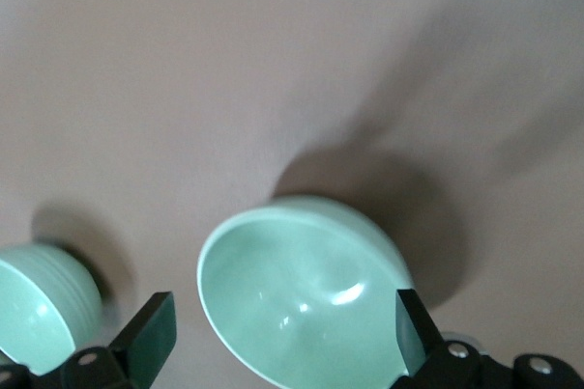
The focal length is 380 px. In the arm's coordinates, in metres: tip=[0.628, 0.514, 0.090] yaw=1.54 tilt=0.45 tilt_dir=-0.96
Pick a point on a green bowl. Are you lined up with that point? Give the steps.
Green bowl: pixel (299, 292)
Where the gripper would land: (340, 208)
Offset right in the picture ≈ -0.024 m
Offset up in the picture ≈ -0.066 m
Picture right, in the arm's axes = (cos(yaw), sin(yaw)) = (cos(1.54), sin(1.54)) = (0.031, 1.000)
Picture up, in the arm's axes = (-sin(yaw), cos(yaw)) = (-1.000, 0.031)
Move = offset right * picture right + offset up * picture up = -0.024 * (0.031, 1.000) + (-0.066) * (-1.000, 0.031) = (0.065, -0.026) m
Goal = tip + move = (0.628, 0.514) + (0.065, -0.026) = (0.693, 0.488) m
Length of the move = sqrt(0.065^2 + (-0.026)^2) = 0.070 m
Lined up (within 0.02 m)? 0.070 >= 0.02, so no
